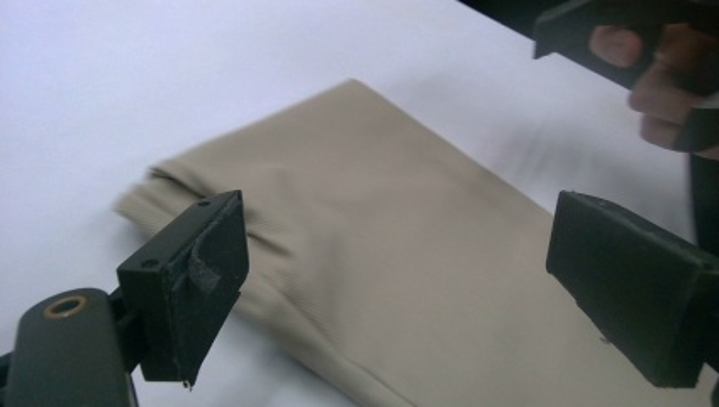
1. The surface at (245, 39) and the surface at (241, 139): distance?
approx. 12.3 cm
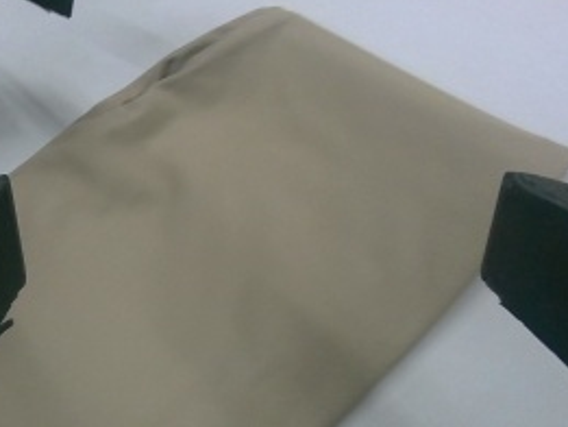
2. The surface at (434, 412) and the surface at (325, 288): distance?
approx. 5.1 cm
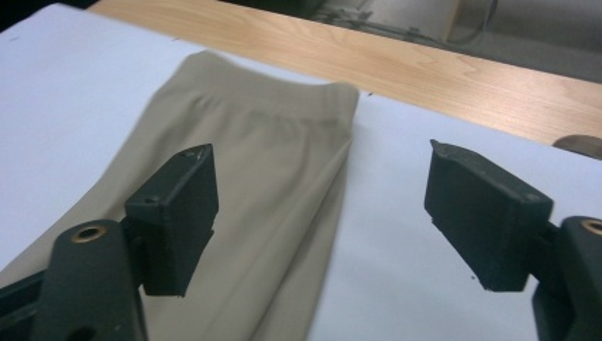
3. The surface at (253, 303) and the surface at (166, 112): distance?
approx. 16.5 cm
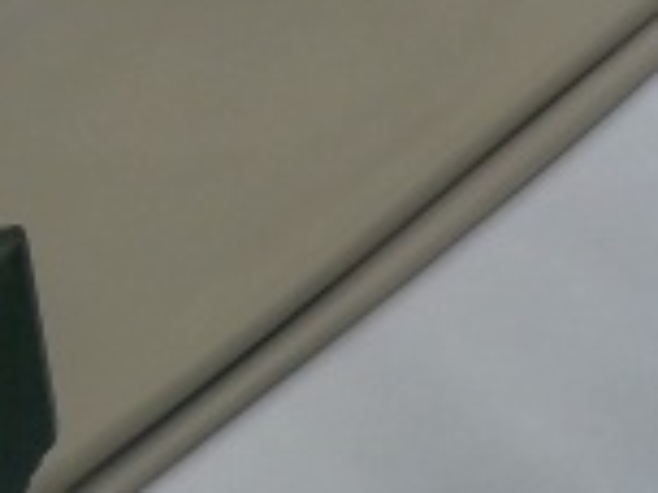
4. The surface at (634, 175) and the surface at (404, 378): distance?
approx. 7.4 cm
